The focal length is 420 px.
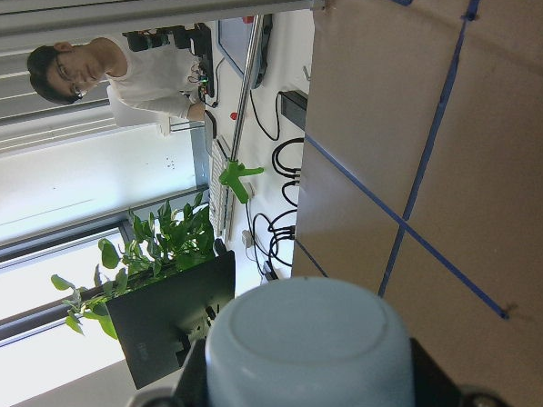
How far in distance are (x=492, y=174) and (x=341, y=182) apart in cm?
25.8

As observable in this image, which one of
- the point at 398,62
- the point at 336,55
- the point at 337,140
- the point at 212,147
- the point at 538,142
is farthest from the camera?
the point at 212,147

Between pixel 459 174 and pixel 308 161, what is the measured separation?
0.304 m

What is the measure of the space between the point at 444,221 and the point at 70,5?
444 mm

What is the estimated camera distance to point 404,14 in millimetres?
441

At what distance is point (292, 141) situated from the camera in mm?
768

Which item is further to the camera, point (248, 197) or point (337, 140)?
point (248, 197)

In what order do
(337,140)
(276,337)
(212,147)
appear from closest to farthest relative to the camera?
(276,337) < (337,140) < (212,147)

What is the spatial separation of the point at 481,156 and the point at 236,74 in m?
0.728

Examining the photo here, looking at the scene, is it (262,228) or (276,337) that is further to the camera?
(262,228)

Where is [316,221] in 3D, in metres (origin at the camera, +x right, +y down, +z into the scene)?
(0.080, 0.031, 0.744)

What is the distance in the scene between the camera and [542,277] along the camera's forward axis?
0.387 metres

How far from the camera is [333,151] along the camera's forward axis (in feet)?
2.084

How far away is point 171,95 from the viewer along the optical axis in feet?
5.378

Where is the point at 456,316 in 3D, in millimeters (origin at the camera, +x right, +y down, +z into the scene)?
(221, 136, 504)

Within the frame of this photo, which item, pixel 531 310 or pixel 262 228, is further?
pixel 262 228

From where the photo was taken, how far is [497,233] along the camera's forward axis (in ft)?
1.372

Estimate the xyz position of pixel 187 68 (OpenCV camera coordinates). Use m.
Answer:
(-0.310, -0.500, 1.571)

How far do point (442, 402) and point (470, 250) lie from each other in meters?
0.380

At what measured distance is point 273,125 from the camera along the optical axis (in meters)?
0.948

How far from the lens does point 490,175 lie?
0.405 m

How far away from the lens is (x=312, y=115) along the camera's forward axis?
2.159ft

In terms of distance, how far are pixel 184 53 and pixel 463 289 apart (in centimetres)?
132.7
